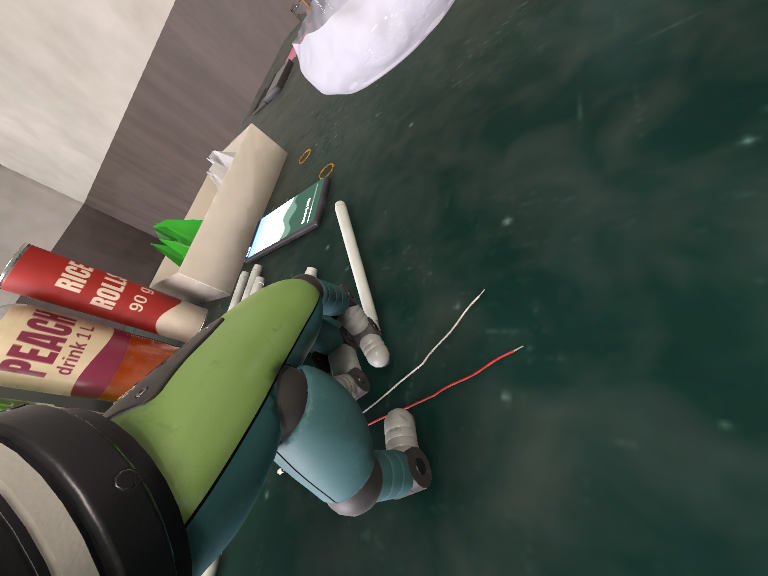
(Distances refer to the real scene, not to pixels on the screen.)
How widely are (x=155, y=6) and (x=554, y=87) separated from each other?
8.708 feet

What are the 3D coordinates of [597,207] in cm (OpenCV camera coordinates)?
(10.9, -4.1, 16.2)

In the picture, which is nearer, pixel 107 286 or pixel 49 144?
pixel 107 286

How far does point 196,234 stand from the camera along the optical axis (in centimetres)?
41.9

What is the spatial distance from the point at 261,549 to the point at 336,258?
0.23m

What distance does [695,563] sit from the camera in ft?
0.32

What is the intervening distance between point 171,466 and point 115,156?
14.730 ft

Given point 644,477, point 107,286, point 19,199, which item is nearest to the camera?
point 644,477

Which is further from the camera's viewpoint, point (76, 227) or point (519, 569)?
point (76, 227)

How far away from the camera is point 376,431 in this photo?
0.630 feet

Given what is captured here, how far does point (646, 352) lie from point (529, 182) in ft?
0.38

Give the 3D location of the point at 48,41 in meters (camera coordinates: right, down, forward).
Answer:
(-2.340, -1.720, 2.217)

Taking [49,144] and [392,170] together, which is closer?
[392,170]

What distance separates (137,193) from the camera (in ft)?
12.93

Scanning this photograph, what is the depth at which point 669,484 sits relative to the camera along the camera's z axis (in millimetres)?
107

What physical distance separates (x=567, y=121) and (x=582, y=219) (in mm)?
76

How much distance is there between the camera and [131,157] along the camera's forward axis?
3.27 m

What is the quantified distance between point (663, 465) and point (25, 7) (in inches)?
140.51

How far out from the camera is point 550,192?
184 mm

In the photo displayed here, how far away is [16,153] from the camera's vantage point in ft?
12.04

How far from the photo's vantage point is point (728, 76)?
14.9cm

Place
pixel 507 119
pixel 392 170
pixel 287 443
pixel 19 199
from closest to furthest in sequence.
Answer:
pixel 287 443, pixel 507 119, pixel 392 170, pixel 19 199

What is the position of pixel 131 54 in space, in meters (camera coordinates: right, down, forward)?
(-1.728, -1.598, 2.176)
